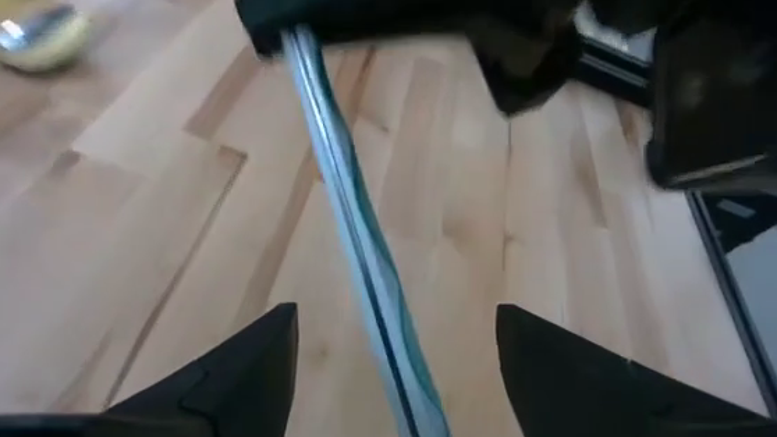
In the wrist camera image, pointing straight at the spoon at (39, 43) requires the gripper to move up.
The left/right gap between the gripper fingers and the spoon at (39, 43) measures 198mm left.
In the gripper's forward direction, the gap from the tips to the spoon at (39, 43) measures 190mm.
